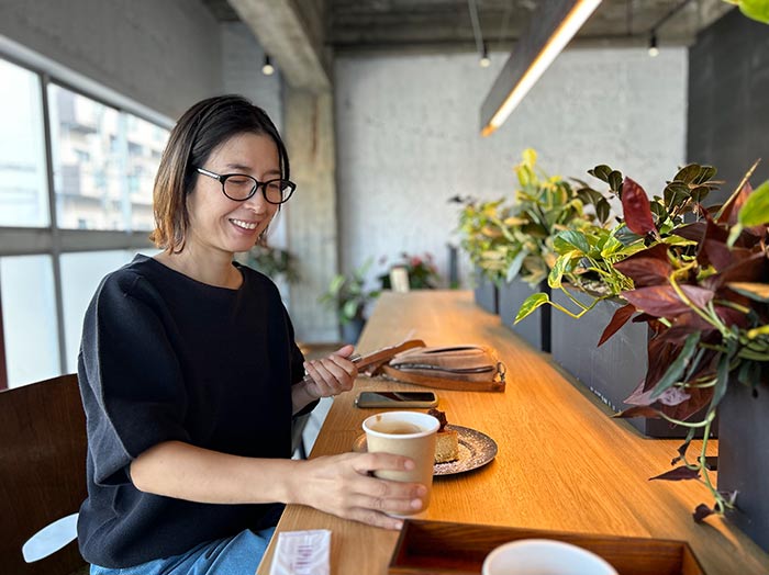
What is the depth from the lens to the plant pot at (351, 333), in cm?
648.0
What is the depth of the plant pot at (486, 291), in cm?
271.3
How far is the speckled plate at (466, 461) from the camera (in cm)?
96.8
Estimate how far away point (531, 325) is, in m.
1.95
